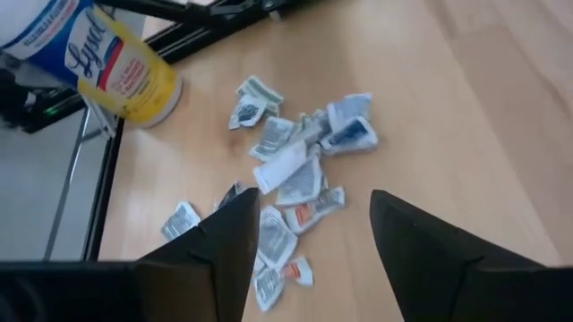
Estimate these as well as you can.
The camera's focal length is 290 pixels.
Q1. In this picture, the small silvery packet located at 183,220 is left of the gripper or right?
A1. From the hand's current position, the small silvery packet located at 183,220 is to the left.

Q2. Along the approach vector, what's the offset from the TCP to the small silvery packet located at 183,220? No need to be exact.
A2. The remaining forward travel before the fingers are even with the small silvery packet located at 183,220 is 19 cm.

